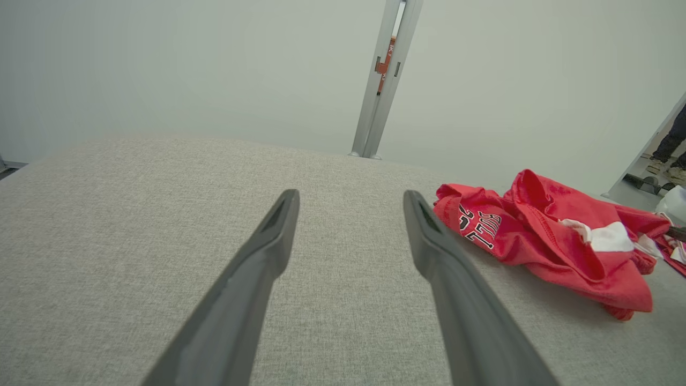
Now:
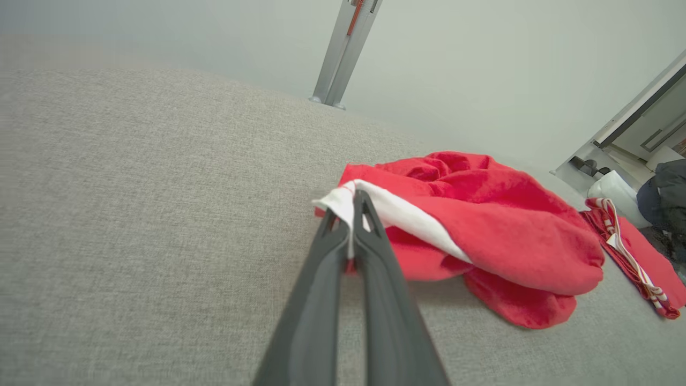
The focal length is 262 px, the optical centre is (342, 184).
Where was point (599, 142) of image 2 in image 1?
[652, 155]
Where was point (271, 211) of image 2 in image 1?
[340, 247]
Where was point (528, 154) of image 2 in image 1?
[574, 179]
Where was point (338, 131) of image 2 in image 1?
[382, 178]
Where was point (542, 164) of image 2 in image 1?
[593, 188]
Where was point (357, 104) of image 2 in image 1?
[392, 153]
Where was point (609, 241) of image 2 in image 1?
[672, 256]
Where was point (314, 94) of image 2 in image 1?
[352, 150]
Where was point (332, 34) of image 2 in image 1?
[363, 98]
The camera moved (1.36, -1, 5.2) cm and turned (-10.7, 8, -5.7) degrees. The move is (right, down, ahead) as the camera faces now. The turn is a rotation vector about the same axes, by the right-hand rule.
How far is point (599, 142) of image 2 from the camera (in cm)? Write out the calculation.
Match in image 1: (652, 155)
Lens distortion: too large to triangulate
Depth: about 315.2 cm
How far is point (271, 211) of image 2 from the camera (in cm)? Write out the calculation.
Match in image 1: (340, 247)
Lens distortion: small
Without the rotation = (340, 247) rotated by (10.7, -8, 5.7) degrees = (300, 195)
Shift in x = 300 - 271 = 29 px
Pixels from centre = 300 - 342 = -42 px
Depth = (focal length * move right - pixels from centre * move ahead) / shift = (262 * 1.36 - (-42) * 5.2) / 29 = (356.32 - (-218.4)) / 29 = 574.72 / 29 = 19.8 cm
